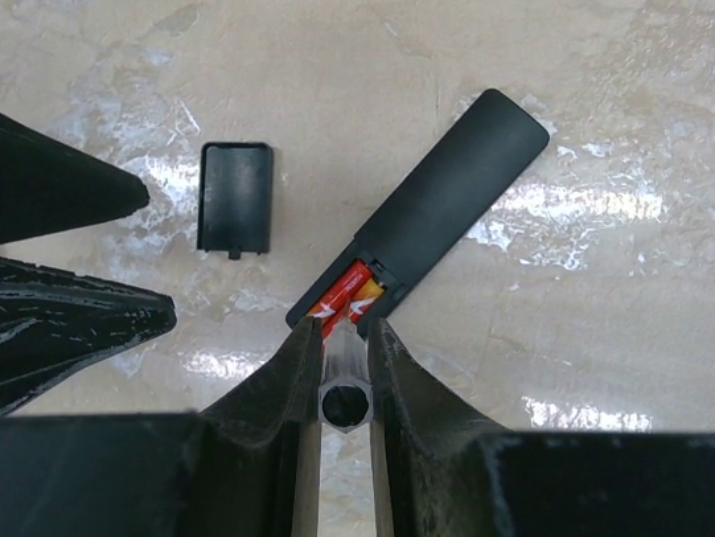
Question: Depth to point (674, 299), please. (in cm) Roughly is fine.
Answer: Approximately 23 centimetres.

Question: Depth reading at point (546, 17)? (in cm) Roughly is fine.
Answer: Approximately 24 centimetres.

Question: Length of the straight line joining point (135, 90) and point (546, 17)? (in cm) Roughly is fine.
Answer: Approximately 22 centimetres.

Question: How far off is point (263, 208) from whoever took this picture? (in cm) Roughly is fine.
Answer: Approximately 26 centimetres.

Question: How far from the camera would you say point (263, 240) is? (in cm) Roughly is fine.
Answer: Approximately 26 centimetres.

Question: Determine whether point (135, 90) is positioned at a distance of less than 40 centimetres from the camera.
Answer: Yes.

